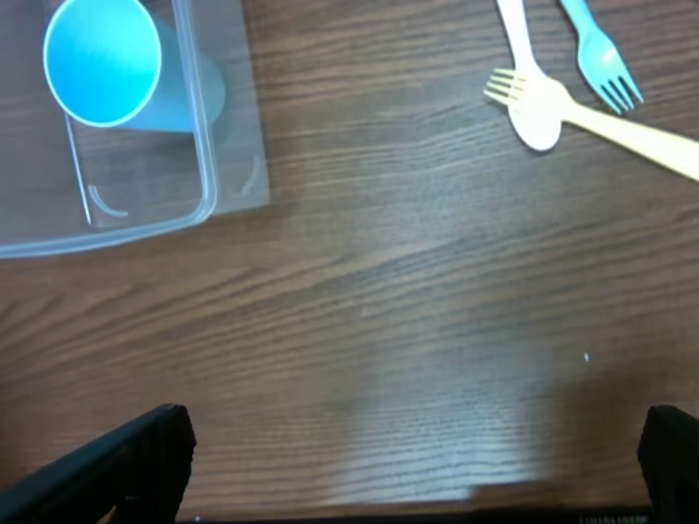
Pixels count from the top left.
Operator: Is the white spoon @ (538, 125) on the left or right of the gripper as seen in the photo?
Robot: right
Operator: Tell me the gap between the fingertips and the container @ (66, 187).
Robot: 40.9 centimeters
Operator: how far r the fingers from the small teal cup @ (114, 67)
Robot: 31.5 centimeters
